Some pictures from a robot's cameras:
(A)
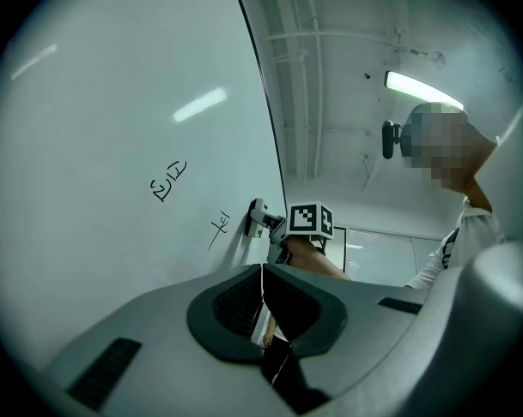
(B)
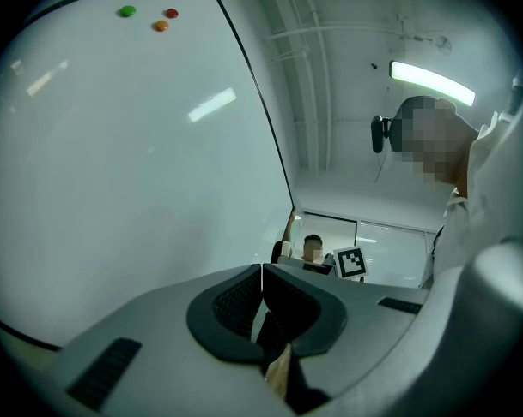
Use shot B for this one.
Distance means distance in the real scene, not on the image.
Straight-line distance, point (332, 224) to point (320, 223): 0.20 metres.
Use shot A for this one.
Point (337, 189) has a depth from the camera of 2.38 metres.
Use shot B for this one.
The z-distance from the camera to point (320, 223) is 2.09 metres.
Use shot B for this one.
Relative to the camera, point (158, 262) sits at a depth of 0.20 metres.
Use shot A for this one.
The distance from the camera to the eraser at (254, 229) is 0.35 metres.
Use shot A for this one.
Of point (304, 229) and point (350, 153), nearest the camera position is point (304, 229).
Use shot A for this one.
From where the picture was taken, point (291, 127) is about 1.98 metres away.
